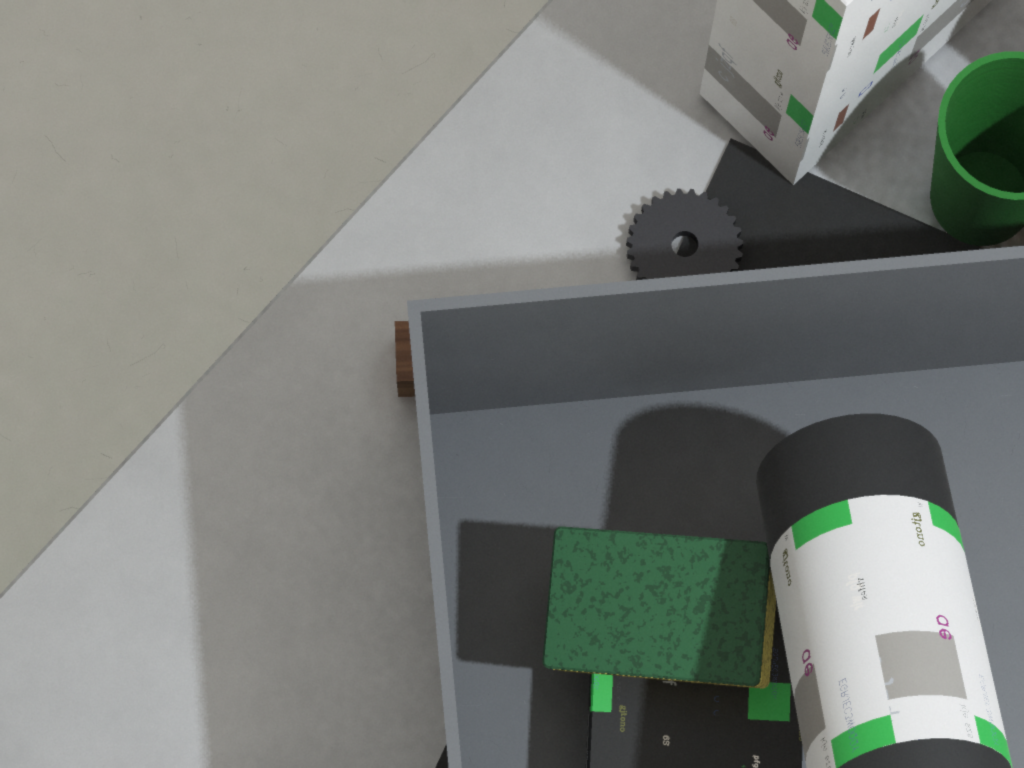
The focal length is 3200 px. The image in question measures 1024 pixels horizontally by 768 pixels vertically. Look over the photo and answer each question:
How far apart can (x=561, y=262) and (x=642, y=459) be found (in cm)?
9.7

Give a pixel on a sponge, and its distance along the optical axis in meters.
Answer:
(660, 607), 1.294 meters

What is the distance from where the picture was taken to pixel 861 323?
51.70 inches

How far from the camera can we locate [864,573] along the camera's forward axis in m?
1.22

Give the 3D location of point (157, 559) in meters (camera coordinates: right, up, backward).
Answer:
(-0.153, -0.076, -1.381)

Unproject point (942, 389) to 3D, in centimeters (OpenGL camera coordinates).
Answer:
(18.8, -0.2, -139.9)

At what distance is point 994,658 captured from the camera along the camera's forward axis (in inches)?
53.92

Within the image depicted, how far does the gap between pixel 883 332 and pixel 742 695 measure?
0.16 m

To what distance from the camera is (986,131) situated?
140.2 cm

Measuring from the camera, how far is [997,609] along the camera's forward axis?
4.511ft

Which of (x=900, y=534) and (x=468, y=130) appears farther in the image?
(x=468, y=130)

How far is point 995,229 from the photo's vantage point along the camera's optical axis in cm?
138.0

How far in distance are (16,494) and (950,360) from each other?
896mm

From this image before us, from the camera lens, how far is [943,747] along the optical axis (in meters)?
1.17

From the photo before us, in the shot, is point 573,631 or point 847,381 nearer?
point 573,631

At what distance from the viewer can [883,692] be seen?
1.19 metres

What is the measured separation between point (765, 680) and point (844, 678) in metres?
0.10
